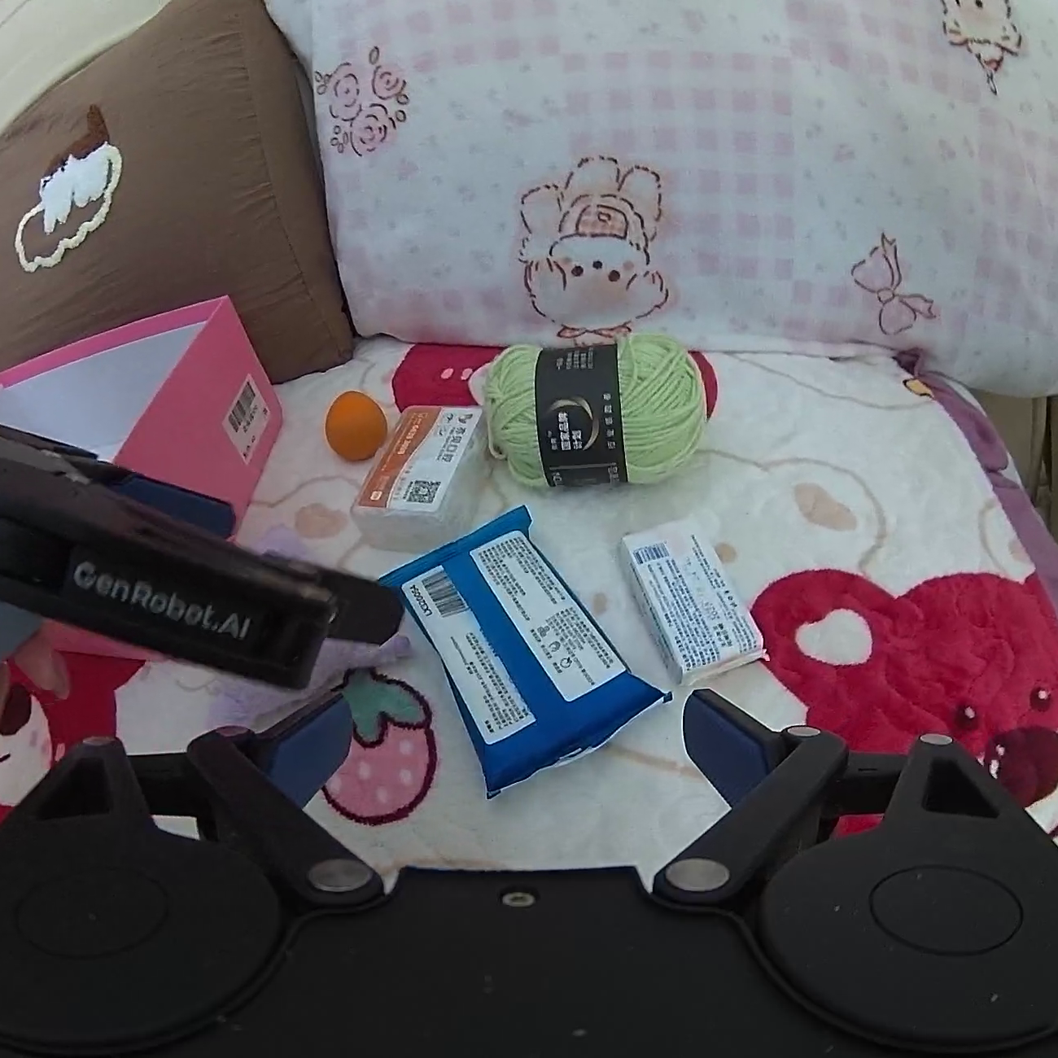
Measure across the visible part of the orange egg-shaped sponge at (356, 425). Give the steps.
Physical size ~ 4.1 cm
Endpoints: (335, 452), (375, 401)
Apparent size = sqrt((375 - 335)**2 + (452 - 401)**2) = 65 px
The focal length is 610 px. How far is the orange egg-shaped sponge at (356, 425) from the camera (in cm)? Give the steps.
Depth = focal length * physical size / apparent size = 610 * 4.1 / 65 = 38.5 cm
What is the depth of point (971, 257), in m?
0.298
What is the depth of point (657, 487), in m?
0.328
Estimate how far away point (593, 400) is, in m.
0.292
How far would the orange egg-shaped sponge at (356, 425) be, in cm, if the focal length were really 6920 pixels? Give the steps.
Depth = focal length * physical size / apparent size = 6920 * 4.1 / 65 = 436.5 cm
